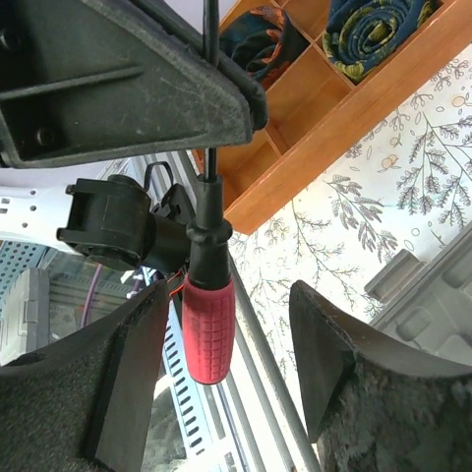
Viewed in portrait after a clockwise quarter-turn, does the wooden tray near [310, 100] lie toward the top or bottom?
bottom
If someone looks at this photo as it is, which side, right or left, should they search for the wooden tray near [310, 100]?
right
